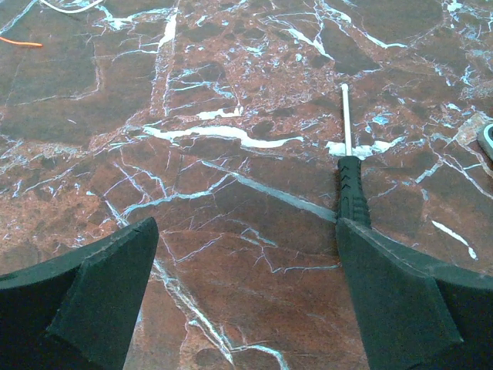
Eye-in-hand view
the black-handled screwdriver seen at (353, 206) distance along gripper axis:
1.2 in.
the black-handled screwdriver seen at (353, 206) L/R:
Right.
